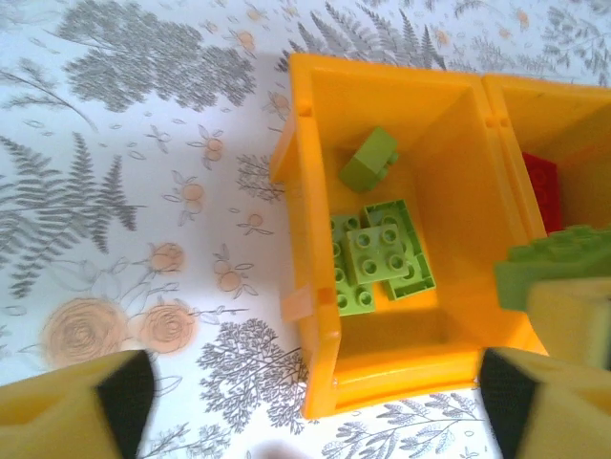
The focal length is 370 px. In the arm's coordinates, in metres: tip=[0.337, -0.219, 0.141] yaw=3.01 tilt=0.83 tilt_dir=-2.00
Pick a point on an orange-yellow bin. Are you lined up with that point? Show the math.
Orange-yellow bin: at (421, 341)
Where the gripper would land if it went straight down: (246, 363)
Offset right in the picture: about 0.113 m
Offset up in the picture: about 0.012 m
Picture right, in the arm's axes = (cos(yaw), sin(yaw)) = (cos(3.01), sin(3.01)) = (-0.991, 0.131)
Picture up, in the arm's axes = (-sin(yaw), cos(yaw)) = (-0.131, -0.991)
Move = offset right * picture right + offset up * picture up = 0.113 * (-0.991, 0.131) + 0.012 * (-0.131, -0.991) = (-0.114, 0.003) m
Target = tip + move = (0.337, -0.219) + (-0.114, 0.003) = (0.223, -0.216) m
Distance to move = sqrt((-0.114)^2 + 0.003^2) = 0.114 m
Lined up (within 0.02 m)? 0.114 >= 0.02, so no
